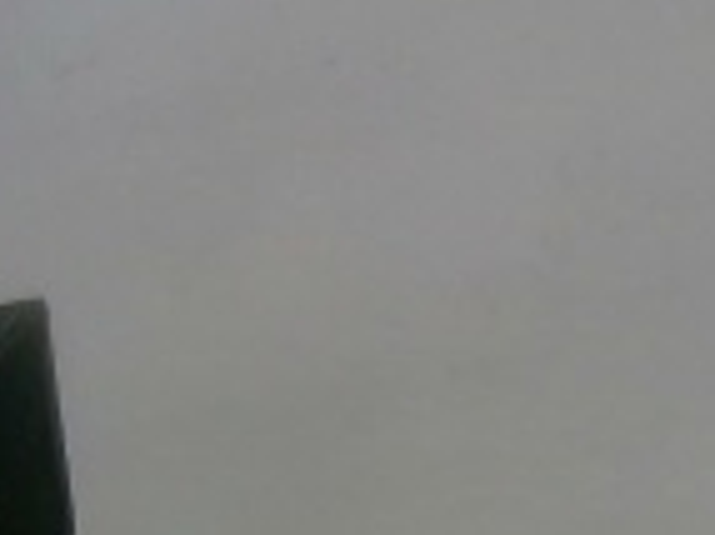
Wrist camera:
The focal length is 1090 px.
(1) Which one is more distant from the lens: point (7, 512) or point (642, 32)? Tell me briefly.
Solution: For point (7, 512) versus point (642, 32), the deeper object is point (642, 32).
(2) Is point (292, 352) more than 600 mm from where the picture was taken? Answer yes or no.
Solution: No.
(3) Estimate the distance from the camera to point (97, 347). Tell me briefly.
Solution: The camera depth at point (97, 347) is 257 mm.
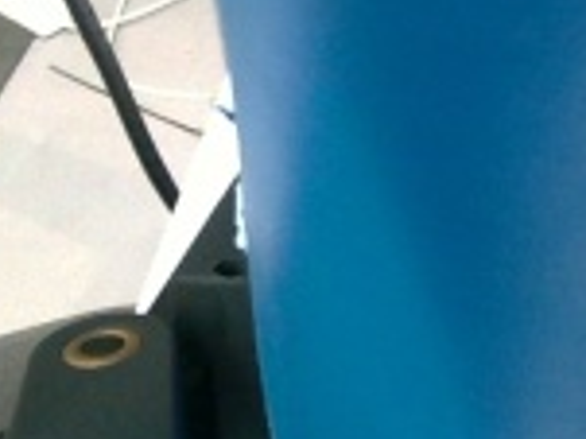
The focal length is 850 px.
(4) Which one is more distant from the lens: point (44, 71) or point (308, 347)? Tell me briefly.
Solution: For point (44, 71) versus point (308, 347), the deeper object is point (44, 71).
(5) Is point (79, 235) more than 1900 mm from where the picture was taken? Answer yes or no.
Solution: No.
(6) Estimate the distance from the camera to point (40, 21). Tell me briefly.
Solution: The camera depth at point (40, 21) is 1747 mm.
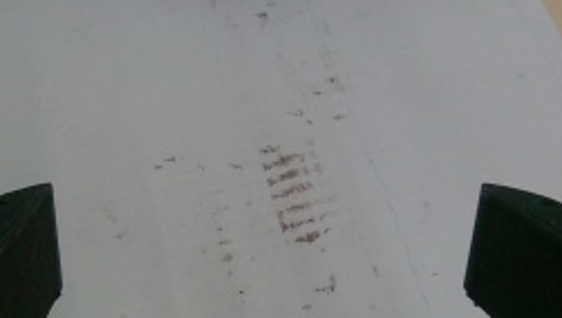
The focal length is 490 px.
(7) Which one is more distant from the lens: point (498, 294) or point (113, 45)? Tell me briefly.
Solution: For point (498, 294) versus point (113, 45), the deeper object is point (113, 45).
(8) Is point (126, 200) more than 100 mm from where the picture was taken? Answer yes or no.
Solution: Yes.
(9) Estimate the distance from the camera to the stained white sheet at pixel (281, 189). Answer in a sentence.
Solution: The camera depth at the stained white sheet at pixel (281, 189) is 330 mm.
